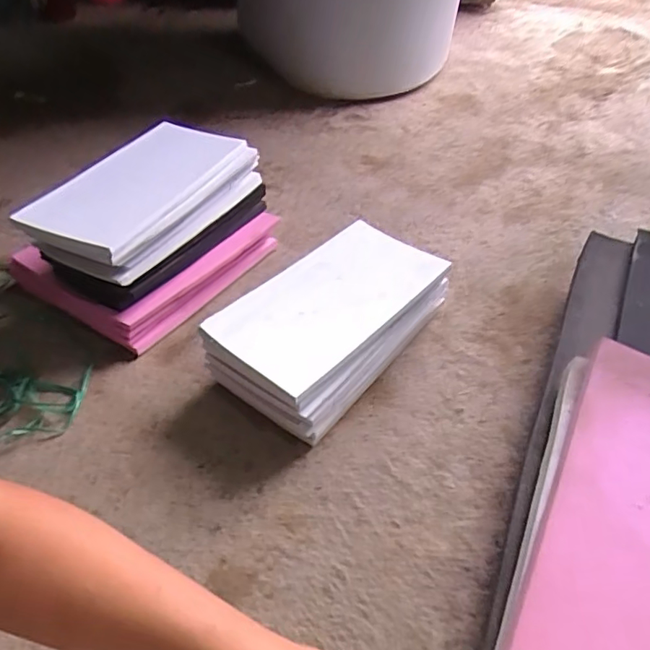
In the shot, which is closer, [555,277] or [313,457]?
[313,457]

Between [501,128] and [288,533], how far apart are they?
1.024m

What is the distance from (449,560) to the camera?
48.2 centimetres

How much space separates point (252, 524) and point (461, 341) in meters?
0.352

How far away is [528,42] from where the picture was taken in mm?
1620

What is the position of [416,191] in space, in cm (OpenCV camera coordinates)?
(16.7, -24.5, 96.1)

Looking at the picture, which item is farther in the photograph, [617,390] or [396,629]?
[617,390]

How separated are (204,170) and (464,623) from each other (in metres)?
0.579

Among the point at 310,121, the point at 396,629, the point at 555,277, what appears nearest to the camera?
the point at 396,629

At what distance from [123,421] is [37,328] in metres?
0.228

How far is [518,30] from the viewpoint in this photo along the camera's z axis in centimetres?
168.3

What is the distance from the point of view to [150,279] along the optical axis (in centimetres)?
65.4

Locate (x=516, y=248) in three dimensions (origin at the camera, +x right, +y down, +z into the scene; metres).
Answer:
(0.304, -0.121, 0.836)

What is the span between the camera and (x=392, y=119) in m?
1.184

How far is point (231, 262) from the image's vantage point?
75.9cm

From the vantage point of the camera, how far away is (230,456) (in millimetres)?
565

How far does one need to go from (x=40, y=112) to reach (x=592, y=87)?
1.343m

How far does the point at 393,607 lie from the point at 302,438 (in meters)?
0.181

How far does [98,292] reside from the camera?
0.659 m

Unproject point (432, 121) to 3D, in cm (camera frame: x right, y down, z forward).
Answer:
(24.2, -45.9, 118.5)

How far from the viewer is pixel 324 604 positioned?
46.2 cm

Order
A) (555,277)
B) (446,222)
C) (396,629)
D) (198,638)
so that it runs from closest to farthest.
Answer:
(198,638)
(396,629)
(555,277)
(446,222)

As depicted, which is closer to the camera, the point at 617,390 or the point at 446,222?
the point at 617,390
